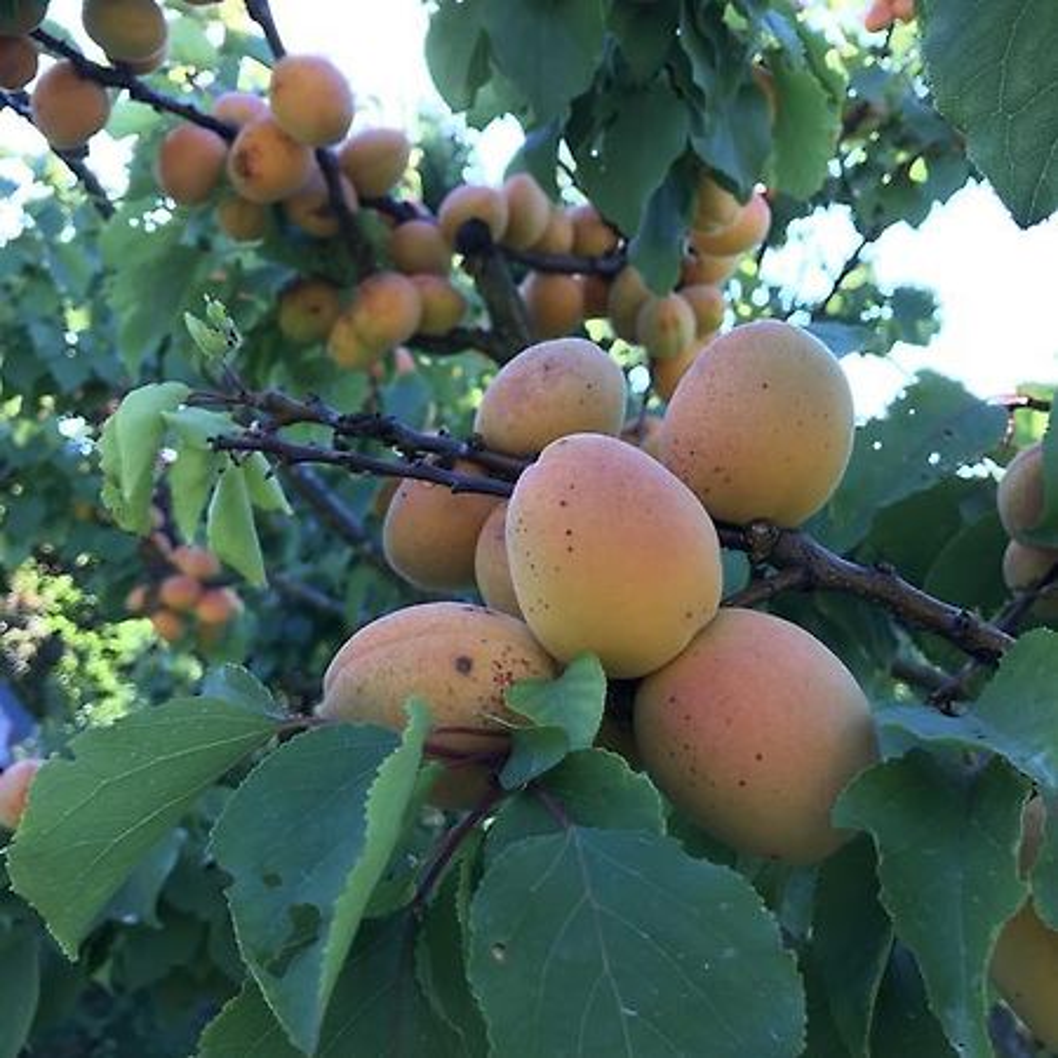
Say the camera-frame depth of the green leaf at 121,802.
~16.3 inches
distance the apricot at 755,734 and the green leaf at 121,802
~4.8 inches
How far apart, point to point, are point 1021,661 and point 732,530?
~3.1 inches
